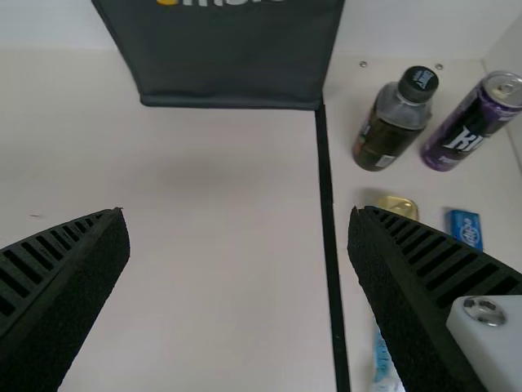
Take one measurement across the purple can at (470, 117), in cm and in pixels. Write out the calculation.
Actual size ≈ 5.5 cm
Endpoints: (459, 104), (488, 137)
Size in the image = √((488 - 459)² + (137 - 104)²) = 44 px
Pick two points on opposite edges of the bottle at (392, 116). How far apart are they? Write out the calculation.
Actual size ≈ 6.5 cm
Endpoints: (372, 107), (421, 131)
Size in the image = √((421 - 372)² + (131 - 107)²) = 55 px
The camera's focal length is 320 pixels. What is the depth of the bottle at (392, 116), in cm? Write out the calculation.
Depth = focal length · actual size / size in the image = 320 · 6.5 / 55 = 37.8 cm
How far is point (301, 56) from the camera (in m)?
0.448
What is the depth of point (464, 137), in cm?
41.5
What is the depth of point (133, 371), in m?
0.378
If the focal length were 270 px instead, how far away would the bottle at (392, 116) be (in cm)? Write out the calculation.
Depth = focal length · actual size / size in the image = 270 · 6.5 / 55 = 31.9 cm
